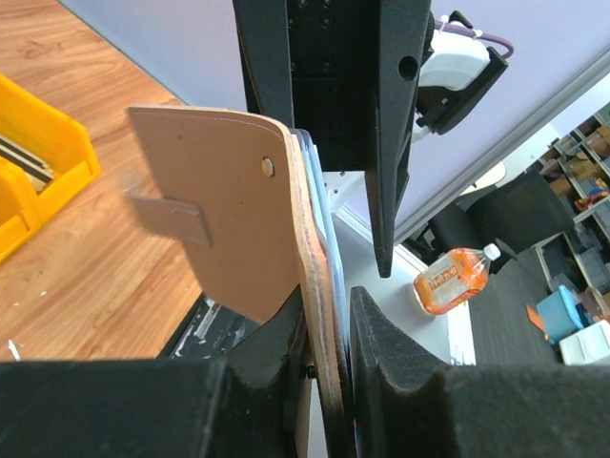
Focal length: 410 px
Of the point at x=408, y=56 and the point at x=293, y=340, the lower depth value goes to the point at x=293, y=340.
Seen from the camera, of the point at x=587, y=226 and the point at x=287, y=435 the further one is the point at x=587, y=226.
The straight-line distance between the point at x=79, y=262 and the point at x=543, y=142 is 156.4 inches.
The point at x=543, y=142 sits 139.6 inches from the camera.
